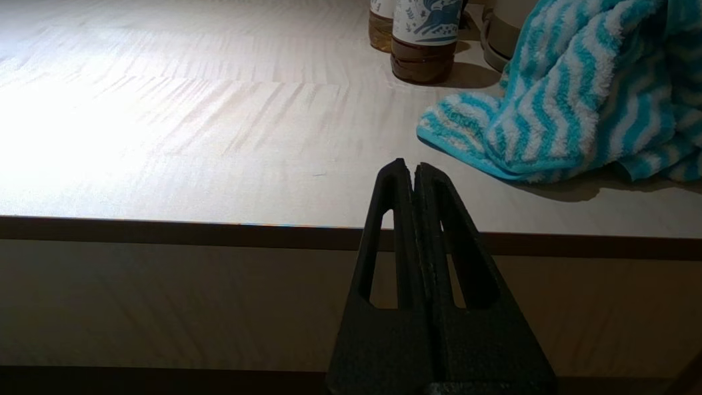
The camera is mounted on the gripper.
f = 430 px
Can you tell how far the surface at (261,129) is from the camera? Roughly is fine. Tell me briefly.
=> The surface at (261,129) sits 36 cm from the camera.
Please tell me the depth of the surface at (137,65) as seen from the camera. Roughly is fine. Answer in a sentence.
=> From the look of it, the surface at (137,65) is 45 cm from the camera.
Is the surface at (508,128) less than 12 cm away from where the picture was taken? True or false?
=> false
